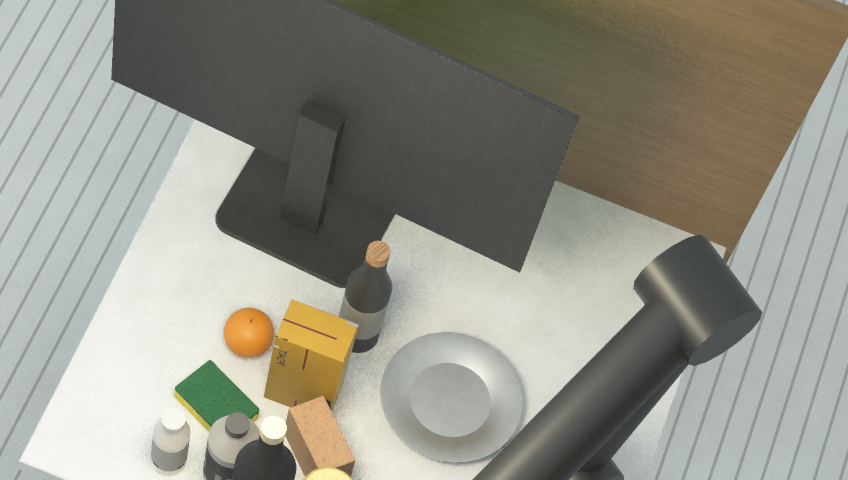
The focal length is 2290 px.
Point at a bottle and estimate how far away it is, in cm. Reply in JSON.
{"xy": [227, 445], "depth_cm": 287.3}
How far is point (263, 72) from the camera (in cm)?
295.8
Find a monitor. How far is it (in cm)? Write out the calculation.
Position in the image: (346, 128)
Edge pixels: (113, 41), (533, 236)
Size in pixels = sqrt((533 - 113)**2 + (236 - 41)**2) = 463 px
Physical size ~ 61.8 cm
Depth = focal length * physical size / size in pixels = 2290 * 61.8 / 463 = 305.7 cm
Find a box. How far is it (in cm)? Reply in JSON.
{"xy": [317, 438], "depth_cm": 295.2}
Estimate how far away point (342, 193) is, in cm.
321.7
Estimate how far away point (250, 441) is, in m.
2.881
